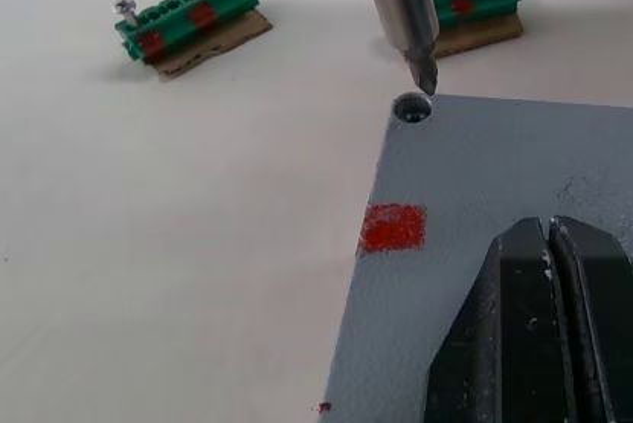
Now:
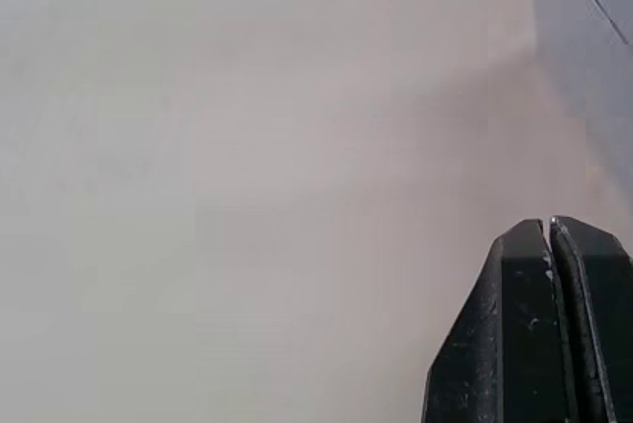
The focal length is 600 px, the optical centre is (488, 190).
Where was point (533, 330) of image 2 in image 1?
on the gripper
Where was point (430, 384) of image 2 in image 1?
on the gripper
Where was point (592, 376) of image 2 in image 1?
on the gripper
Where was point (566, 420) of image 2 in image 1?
on the gripper
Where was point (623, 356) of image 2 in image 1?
on the gripper
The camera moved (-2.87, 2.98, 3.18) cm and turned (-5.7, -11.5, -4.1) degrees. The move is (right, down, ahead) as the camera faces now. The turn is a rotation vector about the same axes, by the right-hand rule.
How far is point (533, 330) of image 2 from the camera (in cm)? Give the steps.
In image 1: it moves with the camera, so can't triangulate
Depth ≈ 6.6 cm
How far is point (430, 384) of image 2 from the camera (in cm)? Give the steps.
In image 1: it moves with the camera, so can't triangulate
Depth ≈ 6.3 cm
